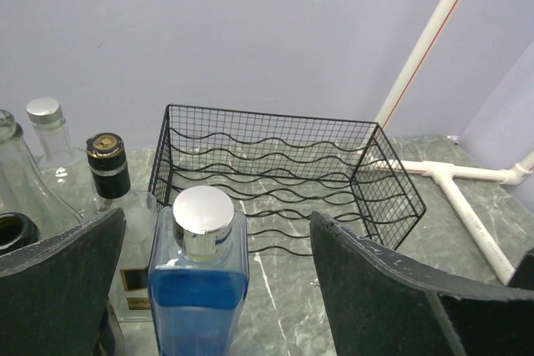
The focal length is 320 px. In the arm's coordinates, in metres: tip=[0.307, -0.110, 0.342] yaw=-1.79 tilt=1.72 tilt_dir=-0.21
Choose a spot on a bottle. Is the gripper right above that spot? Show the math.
Bottle: pixel (199, 259)
Spot straight below the gripper: (206, 283)
Gap right in the picture ≈ -0.006 m
Gap up in the picture ≈ 0.007 m
Picture right, in the arm's axes = (cos(yaw), sin(yaw)) = (cos(-1.79), sin(-1.79)) = (-0.217, -0.976)
Picture up, in the arm's axes = (-sin(yaw), cos(yaw)) = (0.976, -0.217)
Move = gap right × picture right + gap up × picture up = -0.006 × (-0.217, -0.976) + 0.007 × (0.976, -0.217) = (0.008, 0.004) m
Target = tip + move = (0.307, -0.110) + (0.008, 0.004) = (0.315, -0.106) m
Distance to move = √(0.008² + 0.004²) = 0.009 m
Lined up (within 0.02 m)? 0.009 < 0.02, so yes
